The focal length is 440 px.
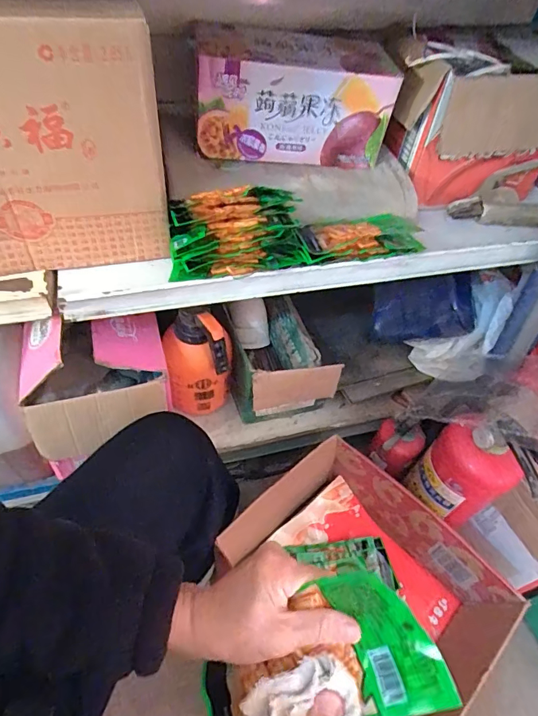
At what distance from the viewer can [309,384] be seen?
0.782 m

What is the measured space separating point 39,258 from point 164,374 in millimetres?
236

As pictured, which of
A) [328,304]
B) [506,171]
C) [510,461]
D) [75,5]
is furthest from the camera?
[328,304]

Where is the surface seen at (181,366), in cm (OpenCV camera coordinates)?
(-15.6, 1.5, 78.6)

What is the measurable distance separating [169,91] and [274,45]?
0.189 m

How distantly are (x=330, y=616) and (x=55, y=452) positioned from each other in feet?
1.711

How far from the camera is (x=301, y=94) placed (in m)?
0.631

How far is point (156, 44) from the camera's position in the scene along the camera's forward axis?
2.249ft

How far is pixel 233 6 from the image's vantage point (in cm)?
69.5

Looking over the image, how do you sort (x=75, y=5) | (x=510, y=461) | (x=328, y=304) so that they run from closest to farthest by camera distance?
1. (x=75, y=5)
2. (x=510, y=461)
3. (x=328, y=304)

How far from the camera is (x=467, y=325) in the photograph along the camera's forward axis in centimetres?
84.8

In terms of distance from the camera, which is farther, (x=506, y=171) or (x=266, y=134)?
(x=506, y=171)

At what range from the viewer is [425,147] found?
0.706 meters

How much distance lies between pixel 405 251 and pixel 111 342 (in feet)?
1.521

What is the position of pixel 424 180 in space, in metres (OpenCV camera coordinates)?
(0.265, -0.304, 0.751)

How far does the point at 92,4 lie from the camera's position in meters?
0.435

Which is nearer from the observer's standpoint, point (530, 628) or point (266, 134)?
point (266, 134)

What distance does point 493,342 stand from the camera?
835mm

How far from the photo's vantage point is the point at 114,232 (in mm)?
596

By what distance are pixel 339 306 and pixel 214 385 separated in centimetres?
39.7

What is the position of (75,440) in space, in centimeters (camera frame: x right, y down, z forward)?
(-29.5, 12.6, 66.9)

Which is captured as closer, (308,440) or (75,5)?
(75,5)

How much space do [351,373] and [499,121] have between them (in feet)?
1.700
